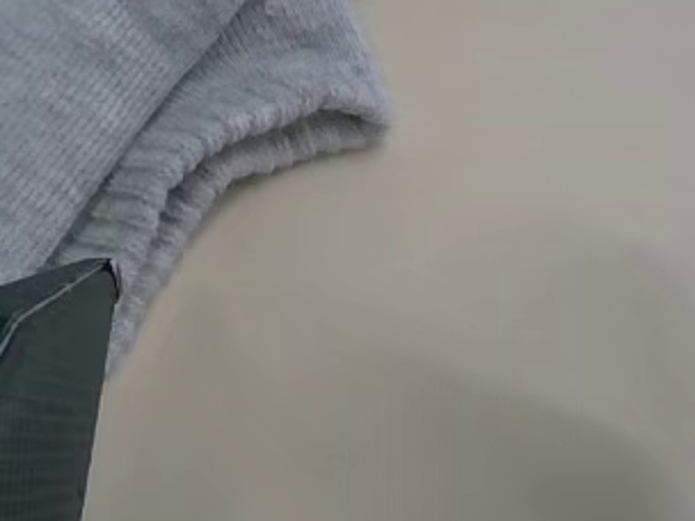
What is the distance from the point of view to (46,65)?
4.80 inches

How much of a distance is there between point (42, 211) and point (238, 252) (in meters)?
0.029

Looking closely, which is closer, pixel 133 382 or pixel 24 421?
pixel 24 421

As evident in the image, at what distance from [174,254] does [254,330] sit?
0.051 ft

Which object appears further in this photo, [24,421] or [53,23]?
[53,23]

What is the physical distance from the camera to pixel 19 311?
7.6 cm

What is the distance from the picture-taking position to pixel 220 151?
0.131 meters

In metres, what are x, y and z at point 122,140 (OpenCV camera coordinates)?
(-0.031, -0.016, 0.122)

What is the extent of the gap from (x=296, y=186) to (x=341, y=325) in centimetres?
2.5

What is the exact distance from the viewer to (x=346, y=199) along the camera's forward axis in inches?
5.38

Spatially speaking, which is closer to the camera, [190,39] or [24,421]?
[24,421]

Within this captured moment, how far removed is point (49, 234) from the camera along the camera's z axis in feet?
0.381

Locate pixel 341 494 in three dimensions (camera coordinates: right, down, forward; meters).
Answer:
(-0.001, 0.029, 0.112)

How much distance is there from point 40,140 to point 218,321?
3.4cm

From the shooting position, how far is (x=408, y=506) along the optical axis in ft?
0.362

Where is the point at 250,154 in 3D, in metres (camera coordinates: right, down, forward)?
(-0.015, -0.016, 0.134)

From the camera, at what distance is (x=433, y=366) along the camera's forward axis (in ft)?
0.396

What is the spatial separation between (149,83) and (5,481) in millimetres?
70

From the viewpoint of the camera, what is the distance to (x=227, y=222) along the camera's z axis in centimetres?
13.4

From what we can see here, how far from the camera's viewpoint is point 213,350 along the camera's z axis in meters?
0.123

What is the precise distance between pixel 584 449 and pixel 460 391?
0.017 m
